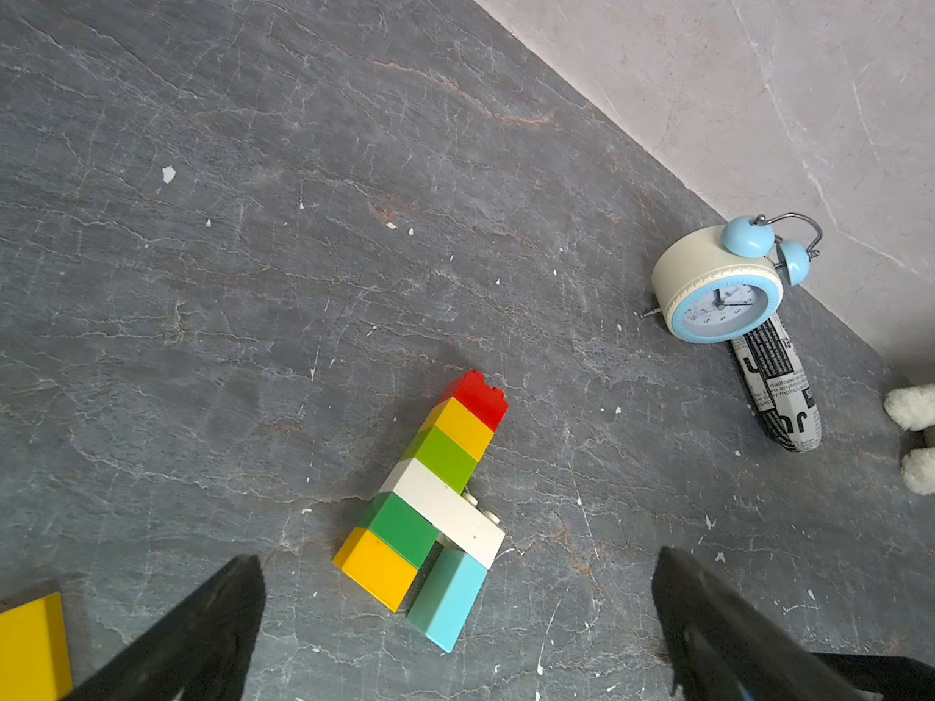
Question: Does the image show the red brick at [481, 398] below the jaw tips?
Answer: No

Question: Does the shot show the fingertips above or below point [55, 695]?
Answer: Above

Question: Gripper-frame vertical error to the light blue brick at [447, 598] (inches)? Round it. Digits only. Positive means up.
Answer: -4

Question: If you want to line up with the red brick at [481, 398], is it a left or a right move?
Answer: right

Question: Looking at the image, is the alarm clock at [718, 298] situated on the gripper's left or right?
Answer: right

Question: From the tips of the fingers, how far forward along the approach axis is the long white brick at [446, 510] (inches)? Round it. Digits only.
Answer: 4

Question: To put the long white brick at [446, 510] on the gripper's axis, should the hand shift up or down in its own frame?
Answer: down

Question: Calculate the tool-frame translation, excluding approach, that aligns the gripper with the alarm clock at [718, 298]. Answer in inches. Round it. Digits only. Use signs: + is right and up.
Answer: (8, -1)

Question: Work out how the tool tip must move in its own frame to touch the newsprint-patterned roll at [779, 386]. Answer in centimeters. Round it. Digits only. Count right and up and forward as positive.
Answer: (29, -11, 25)

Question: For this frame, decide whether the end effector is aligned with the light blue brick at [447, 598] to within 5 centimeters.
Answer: No

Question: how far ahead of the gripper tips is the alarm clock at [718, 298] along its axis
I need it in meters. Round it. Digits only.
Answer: 0.25

